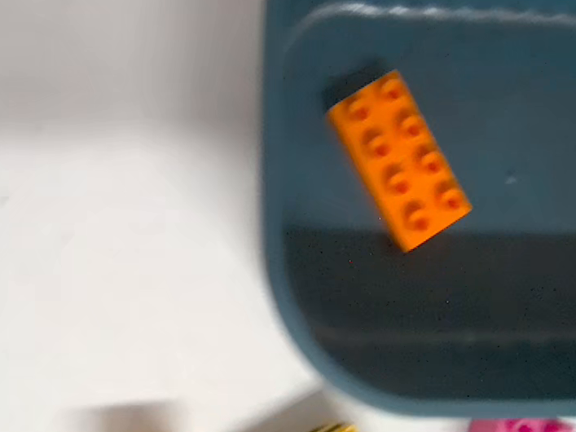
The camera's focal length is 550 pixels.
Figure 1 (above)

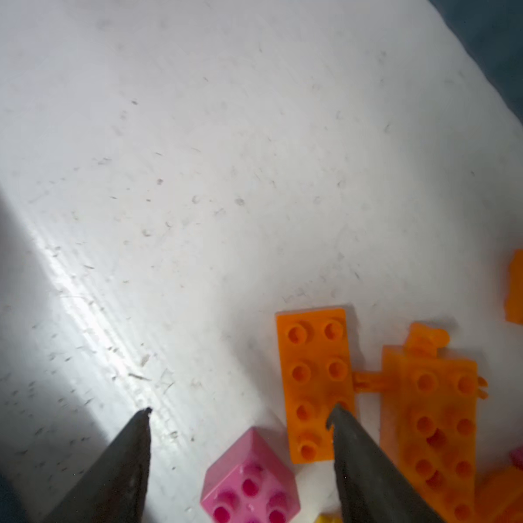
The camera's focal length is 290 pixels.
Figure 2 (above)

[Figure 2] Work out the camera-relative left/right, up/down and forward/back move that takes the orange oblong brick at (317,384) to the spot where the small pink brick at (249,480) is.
Left: 1.2 inches, down: 1.4 inches and back: 0.3 inches.
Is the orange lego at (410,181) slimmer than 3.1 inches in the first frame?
Yes.
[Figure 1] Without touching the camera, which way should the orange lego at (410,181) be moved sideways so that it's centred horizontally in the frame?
Left.
